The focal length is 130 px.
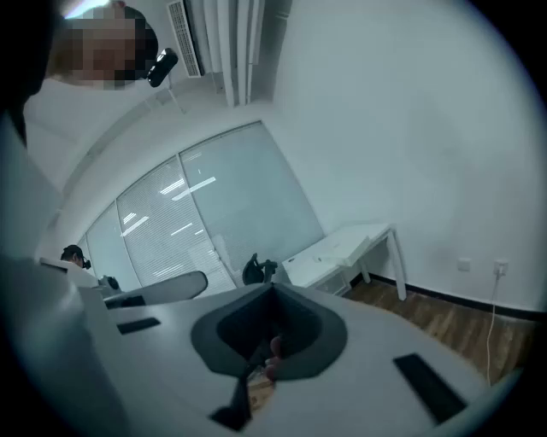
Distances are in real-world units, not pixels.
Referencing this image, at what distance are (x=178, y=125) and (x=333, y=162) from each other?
2.120 m

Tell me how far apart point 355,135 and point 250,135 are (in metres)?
1.273

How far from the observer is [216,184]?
140.0 centimetres

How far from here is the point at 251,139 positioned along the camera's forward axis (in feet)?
4.928

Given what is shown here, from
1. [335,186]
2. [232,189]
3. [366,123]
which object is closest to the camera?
[366,123]

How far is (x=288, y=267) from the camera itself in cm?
109.0

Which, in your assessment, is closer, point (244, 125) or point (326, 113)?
point (326, 113)

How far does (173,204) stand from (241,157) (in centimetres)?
100.2

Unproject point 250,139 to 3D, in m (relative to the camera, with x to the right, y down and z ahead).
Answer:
(-0.303, -1.011, 1.500)

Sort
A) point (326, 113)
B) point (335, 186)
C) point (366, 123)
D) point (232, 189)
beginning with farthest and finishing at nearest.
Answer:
point (232, 189)
point (335, 186)
point (326, 113)
point (366, 123)

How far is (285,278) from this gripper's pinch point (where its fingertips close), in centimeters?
120.8

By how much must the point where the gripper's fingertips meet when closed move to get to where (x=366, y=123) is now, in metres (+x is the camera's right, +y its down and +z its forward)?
(0.584, -0.649, 0.494)

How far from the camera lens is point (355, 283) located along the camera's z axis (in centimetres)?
140.4

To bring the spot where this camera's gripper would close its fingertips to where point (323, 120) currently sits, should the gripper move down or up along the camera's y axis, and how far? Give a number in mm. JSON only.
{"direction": "up", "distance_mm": 861}

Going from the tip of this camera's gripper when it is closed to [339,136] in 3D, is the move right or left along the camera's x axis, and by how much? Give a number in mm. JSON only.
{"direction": "right", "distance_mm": 514}

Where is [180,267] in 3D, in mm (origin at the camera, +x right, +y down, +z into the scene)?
(-1088, 580, 1254)

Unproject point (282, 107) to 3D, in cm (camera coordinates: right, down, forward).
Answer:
(9.4, -128.5, 123.6)

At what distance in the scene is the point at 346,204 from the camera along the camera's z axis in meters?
1.128

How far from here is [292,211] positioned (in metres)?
1.514

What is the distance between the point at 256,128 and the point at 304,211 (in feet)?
4.181

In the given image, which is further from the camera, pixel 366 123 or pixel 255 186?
pixel 255 186

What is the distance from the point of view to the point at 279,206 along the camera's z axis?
149.4 centimetres

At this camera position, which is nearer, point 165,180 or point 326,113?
point 326,113

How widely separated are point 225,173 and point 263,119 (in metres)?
0.948

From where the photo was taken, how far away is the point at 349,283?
1422 millimetres

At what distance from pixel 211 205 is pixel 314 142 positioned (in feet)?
4.166

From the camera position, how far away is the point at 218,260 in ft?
4.365
